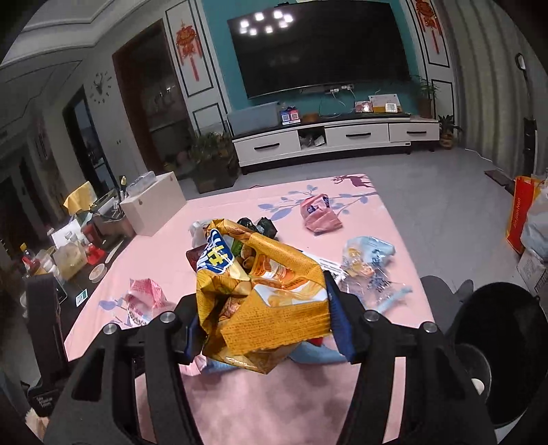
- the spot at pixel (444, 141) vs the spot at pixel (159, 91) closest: spot at pixel (444, 141)
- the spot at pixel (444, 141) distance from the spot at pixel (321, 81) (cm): 139
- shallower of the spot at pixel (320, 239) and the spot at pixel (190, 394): spot at pixel (190, 394)
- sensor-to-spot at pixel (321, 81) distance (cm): 155
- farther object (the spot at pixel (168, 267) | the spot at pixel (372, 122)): spot at pixel (372, 122)
